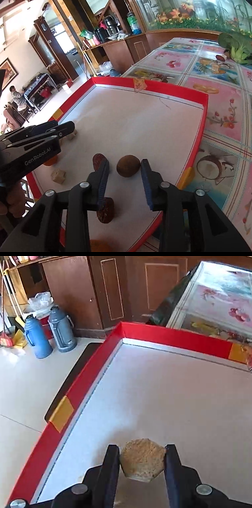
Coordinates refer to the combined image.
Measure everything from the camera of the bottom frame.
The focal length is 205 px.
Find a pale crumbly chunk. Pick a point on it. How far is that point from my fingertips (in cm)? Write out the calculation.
Where the fingertips would meet: at (139, 453), depth ≈ 13.1 cm
Pale crumbly chunk: at (142, 459), depth ≈ 10.9 cm
Ahead = object depth - fingertip depth = 10.9 - 13.1 = -2.2 cm
Right of the fingertips ≈ 0.2 cm
Down from the fingertips ≈ -0.2 cm
Straight-line distance = sqrt(ahead^2 + right^2 + down^2) = sqrt((-2.2)^2 + 0.2^2 + (-0.2)^2) = 2.2 cm
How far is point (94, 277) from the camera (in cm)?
114.0
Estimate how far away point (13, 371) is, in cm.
141.4
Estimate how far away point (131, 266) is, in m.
1.14
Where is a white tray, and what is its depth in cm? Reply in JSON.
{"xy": [209, 394], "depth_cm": 18.1}
